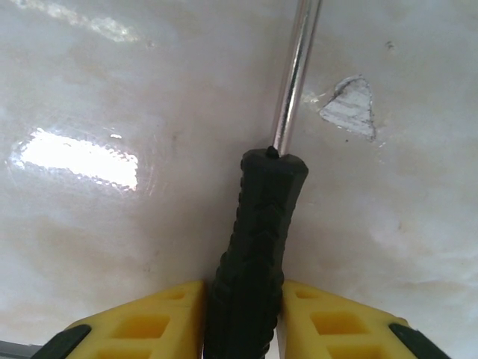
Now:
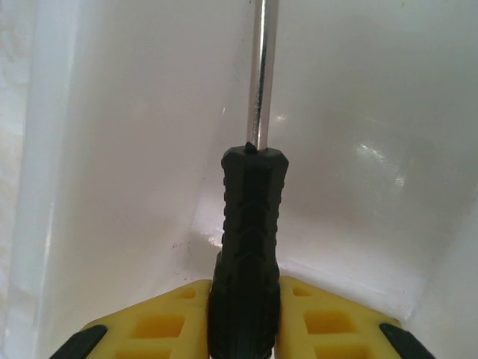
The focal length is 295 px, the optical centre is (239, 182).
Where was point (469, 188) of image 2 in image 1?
out of view
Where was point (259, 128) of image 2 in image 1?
moved
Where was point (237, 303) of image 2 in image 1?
moved
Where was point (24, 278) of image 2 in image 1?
out of view
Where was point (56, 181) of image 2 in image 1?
out of view
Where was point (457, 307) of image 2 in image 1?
out of view
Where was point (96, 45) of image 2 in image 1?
out of view
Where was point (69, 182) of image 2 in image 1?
out of view
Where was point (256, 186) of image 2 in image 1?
moved
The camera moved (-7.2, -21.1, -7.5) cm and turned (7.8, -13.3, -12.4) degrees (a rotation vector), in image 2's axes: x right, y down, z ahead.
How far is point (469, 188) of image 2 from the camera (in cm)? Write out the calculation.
Same point in image 1: out of view, so can't triangulate
Estimated depth ~ 10.6 cm
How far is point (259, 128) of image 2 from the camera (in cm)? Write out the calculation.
Same point in image 1: it moved, so can't triangulate
Estimated depth ~ 7.5 cm
